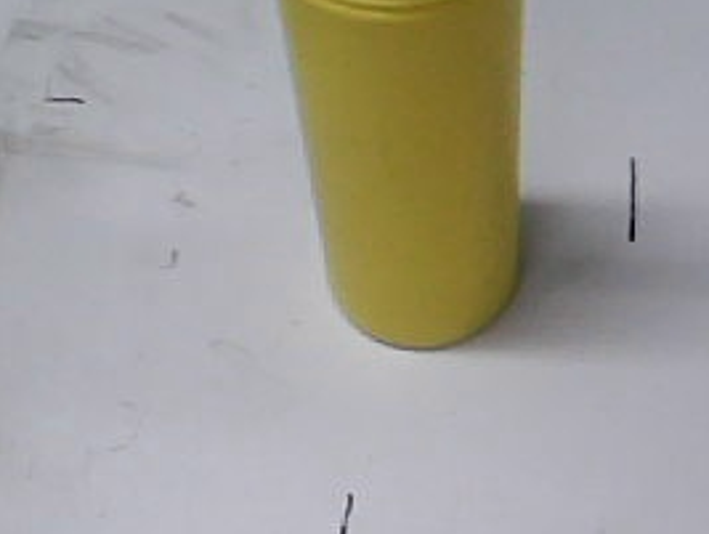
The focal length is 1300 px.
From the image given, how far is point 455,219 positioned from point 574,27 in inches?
6.62

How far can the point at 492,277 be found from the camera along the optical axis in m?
0.40

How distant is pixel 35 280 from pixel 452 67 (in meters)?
0.19

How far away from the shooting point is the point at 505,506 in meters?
0.38

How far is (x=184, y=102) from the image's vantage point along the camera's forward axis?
1.620 ft

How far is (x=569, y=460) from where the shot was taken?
388mm

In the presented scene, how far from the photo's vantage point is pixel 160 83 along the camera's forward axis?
0.50 m

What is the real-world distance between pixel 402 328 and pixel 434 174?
0.07m

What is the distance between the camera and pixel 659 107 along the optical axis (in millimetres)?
475

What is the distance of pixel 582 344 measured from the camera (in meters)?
0.41

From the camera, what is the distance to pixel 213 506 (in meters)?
0.39

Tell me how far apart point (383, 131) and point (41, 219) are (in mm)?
175

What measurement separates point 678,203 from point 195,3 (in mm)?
205

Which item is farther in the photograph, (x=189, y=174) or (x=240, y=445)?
(x=189, y=174)

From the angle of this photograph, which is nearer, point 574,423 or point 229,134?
point 574,423

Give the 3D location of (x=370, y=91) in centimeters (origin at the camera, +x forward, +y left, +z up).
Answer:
(32.0, -0.4, 4.2)

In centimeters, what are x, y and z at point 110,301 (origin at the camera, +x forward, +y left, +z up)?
(44.1, 7.8, -1.2)

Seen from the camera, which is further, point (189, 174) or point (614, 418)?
point (189, 174)

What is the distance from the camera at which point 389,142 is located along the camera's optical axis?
0.34 metres

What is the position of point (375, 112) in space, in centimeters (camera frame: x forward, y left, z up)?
(32.6, -0.5, 3.8)

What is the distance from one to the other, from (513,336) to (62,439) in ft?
0.46
